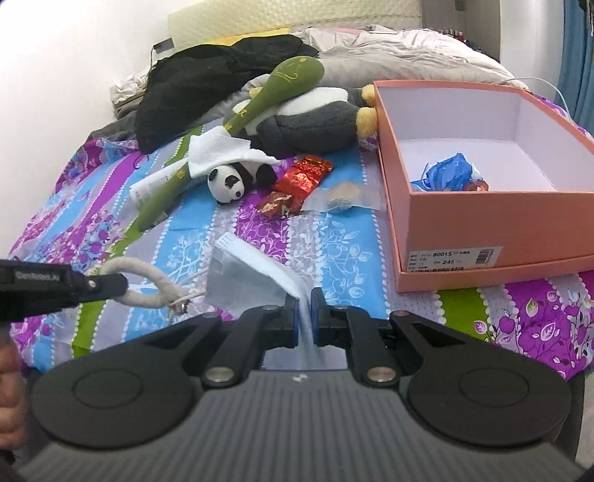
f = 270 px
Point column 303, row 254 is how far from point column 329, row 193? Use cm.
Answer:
I get 10.5 centimetres.
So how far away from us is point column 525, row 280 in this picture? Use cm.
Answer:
It's 22.1 centimetres away.
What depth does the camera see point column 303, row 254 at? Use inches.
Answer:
I'd estimate 12.5 inches.
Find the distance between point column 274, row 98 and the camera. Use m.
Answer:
0.449 metres or so.
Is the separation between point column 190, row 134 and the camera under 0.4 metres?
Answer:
No.
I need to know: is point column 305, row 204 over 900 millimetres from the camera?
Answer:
No.
